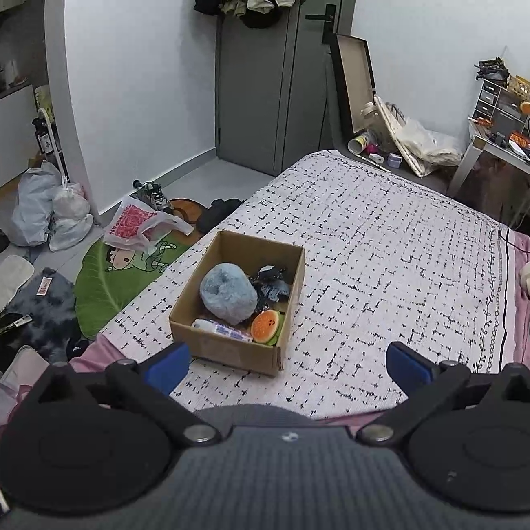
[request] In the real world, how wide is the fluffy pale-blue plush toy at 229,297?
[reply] 9.2 centimeters wide.
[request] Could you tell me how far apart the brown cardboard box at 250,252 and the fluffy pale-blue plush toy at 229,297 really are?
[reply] Straight line: 12.2 centimeters.
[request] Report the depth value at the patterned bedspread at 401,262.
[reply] That's 60.9 centimeters.
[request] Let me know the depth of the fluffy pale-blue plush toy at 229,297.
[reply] Close to 42.6 centimeters.
